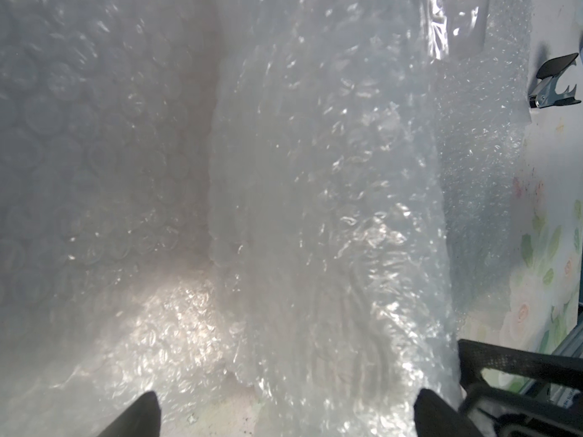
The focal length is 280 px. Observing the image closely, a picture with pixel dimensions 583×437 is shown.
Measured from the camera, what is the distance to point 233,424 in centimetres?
16.1

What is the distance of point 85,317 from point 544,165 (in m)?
0.474

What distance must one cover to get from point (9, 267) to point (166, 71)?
97 millimetres

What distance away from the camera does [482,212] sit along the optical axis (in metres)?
0.281

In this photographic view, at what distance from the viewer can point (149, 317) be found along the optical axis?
132mm

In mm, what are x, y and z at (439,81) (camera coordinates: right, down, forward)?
(116, -100, 226)

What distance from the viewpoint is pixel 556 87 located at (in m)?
0.310

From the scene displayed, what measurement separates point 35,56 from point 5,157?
0.037 metres

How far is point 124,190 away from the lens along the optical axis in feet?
0.404

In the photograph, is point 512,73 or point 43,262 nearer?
point 43,262

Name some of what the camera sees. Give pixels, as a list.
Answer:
- roll (328, 226)

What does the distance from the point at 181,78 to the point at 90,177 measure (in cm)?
5.7

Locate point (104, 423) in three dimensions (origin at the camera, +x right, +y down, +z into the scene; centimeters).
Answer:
(-8.6, 8.9, 12.6)

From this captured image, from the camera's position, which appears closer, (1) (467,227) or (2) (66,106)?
(2) (66,106)

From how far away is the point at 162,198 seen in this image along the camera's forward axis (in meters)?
0.131

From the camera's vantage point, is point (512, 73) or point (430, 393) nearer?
point (430, 393)

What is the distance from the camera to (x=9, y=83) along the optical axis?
0.336 feet

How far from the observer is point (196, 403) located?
0.148 meters
